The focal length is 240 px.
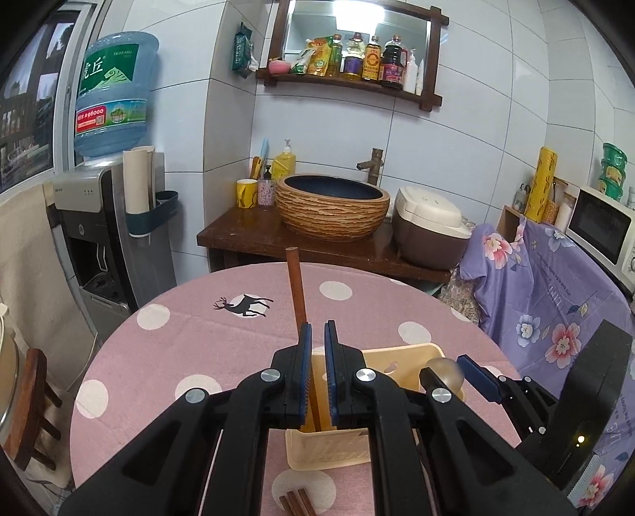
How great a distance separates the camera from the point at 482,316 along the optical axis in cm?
64.0

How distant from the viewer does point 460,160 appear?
890mm

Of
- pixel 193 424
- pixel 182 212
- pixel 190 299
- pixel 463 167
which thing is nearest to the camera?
pixel 193 424

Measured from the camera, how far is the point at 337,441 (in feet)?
0.46

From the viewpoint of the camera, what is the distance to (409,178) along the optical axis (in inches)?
38.23

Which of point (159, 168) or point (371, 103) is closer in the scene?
point (159, 168)

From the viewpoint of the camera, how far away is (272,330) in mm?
399

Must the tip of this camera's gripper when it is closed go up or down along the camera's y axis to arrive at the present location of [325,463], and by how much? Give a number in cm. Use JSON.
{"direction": "down", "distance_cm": 17.6}

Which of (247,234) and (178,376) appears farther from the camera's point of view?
(247,234)

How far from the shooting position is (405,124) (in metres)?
0.85

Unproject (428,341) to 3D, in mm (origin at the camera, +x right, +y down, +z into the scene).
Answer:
(210, 142, 414)

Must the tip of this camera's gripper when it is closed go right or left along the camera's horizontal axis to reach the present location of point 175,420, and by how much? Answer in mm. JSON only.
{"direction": "left", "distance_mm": 41}

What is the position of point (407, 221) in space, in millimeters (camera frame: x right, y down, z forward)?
(241, -120, 619)

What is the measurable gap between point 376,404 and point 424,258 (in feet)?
2.10

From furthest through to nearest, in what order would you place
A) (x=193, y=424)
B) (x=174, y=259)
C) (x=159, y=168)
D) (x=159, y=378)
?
(x=174, y=259) > (x=159, y=168) > (x=159, y=378) > (x=193, y=424)

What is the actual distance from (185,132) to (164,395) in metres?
0.70

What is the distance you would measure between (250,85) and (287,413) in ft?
3.51

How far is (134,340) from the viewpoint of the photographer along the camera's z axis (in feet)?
1.03

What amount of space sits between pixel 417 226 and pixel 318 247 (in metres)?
0.28

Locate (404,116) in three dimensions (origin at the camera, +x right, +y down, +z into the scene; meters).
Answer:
(0.365, -0.630, 0.836)

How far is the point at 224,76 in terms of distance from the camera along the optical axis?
0.55 m

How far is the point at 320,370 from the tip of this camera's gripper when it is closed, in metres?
0.09

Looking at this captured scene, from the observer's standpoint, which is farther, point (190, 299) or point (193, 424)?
point (190, 299)

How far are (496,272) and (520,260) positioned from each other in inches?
6.48

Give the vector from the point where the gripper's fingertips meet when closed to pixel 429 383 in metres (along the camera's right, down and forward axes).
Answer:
(0.081, 0.050, 0.017)

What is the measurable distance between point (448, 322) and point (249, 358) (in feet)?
1.32

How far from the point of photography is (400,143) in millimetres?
901
